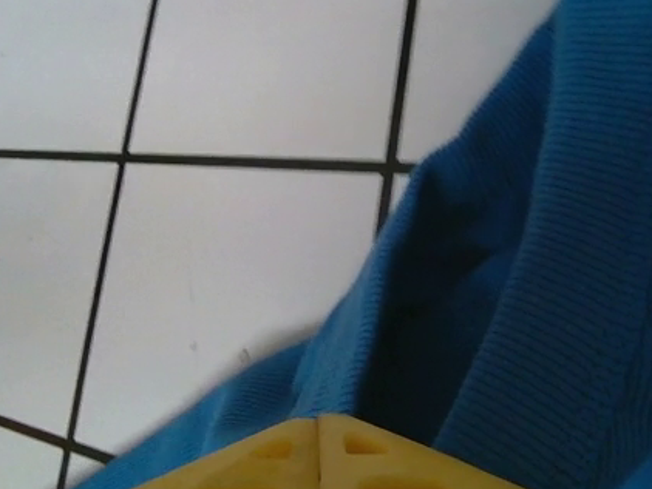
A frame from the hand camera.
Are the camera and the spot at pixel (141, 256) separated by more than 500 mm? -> no
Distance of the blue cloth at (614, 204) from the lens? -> approximately 107 mm
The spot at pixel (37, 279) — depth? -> approximately 222 mm
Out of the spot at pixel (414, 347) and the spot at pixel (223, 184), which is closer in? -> the spot at pixel (414, 347)
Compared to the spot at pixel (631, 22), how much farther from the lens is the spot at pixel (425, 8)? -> approximately 60 mm
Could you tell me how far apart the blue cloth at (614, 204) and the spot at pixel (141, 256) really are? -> approximately 149 mm
